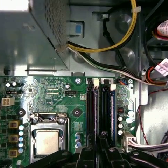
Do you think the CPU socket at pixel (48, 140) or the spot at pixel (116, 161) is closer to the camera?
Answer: spot at pixel (116, 161)
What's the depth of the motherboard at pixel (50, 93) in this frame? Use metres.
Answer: 0.190
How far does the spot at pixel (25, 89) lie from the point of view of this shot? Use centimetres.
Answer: 19.0
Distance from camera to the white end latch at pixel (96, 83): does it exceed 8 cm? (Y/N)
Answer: Y
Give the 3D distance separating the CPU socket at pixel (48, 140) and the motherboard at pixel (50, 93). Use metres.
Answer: 0.061
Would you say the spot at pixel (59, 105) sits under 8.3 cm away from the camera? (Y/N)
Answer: N
